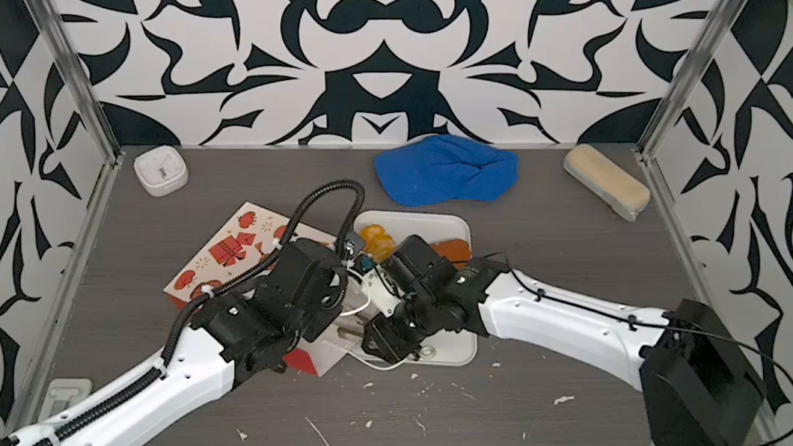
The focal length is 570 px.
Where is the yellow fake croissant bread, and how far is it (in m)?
(375, 237), 1.027 m
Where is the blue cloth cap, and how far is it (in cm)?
(440, 167), 115.0 cm
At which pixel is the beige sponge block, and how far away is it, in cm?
(628, 197), 111.4 cm
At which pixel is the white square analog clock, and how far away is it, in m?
(162, 171), 1.143 m
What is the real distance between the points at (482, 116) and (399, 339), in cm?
62.0
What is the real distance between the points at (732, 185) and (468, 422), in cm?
63.2
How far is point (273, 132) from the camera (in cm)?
124.3
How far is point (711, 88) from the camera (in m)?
1.08
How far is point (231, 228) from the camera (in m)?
0.96
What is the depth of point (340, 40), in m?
1.08
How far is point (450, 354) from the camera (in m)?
0.92
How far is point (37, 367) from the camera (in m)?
0.97
